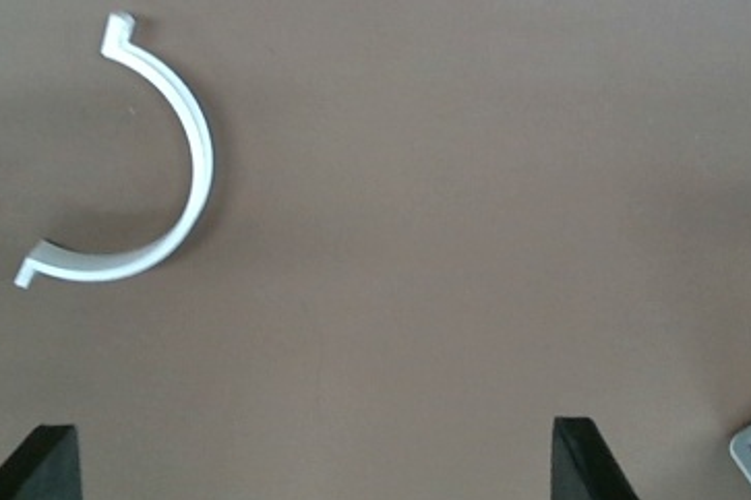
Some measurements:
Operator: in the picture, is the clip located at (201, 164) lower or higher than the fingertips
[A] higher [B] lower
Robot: [A] higher
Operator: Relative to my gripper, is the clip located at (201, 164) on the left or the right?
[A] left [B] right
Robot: [A] left
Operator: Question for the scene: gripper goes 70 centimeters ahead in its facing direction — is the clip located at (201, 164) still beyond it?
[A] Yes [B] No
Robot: [B] No
